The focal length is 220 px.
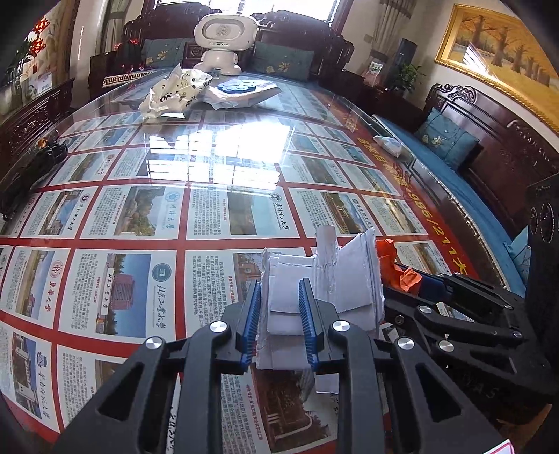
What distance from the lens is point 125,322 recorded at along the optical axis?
0.334ft

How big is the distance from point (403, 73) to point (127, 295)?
2235 mm

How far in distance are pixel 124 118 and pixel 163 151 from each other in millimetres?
184

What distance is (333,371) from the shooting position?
65 mm

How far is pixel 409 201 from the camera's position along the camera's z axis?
309 millimetres

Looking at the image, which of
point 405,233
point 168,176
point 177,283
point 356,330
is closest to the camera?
point 356,330

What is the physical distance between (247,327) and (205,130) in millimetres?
302

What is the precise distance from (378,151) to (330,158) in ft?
0.65

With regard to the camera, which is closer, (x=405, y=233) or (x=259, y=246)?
(x=259, y=246)

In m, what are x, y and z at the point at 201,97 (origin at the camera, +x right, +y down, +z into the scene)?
(-0.151, -0.258, 0.331)

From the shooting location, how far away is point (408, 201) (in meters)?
0.30

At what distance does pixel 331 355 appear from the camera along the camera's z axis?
2.63 inches

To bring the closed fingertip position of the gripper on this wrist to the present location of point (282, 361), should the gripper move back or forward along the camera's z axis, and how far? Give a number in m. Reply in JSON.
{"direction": "back", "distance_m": 0.025}

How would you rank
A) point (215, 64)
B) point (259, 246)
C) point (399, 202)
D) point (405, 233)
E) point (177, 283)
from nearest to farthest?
point (177, 283), point (259, 246), point (405, 233), point (399, 202), point (215, 64)

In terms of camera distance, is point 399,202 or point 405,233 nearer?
point 405,233

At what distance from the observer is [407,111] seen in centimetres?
123.7

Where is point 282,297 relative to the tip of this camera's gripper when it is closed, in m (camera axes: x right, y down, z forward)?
(0.002, 0.004, -0.006)

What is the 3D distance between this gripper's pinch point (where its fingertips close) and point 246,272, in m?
0.03

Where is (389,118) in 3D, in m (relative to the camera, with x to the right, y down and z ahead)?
(0.811, -0.858, 1.289)

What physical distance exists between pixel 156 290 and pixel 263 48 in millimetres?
1999

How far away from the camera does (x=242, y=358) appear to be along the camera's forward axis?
0.07 m

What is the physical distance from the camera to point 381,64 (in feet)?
4.10

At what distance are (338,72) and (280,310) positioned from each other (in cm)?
174.2

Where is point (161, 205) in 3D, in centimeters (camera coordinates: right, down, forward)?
(-10.8, -2.5, 17.2)

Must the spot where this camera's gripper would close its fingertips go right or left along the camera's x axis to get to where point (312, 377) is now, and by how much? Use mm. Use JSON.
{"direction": "right", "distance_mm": 21}

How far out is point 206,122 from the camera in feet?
1.01

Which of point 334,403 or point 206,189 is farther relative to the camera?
point 206,189
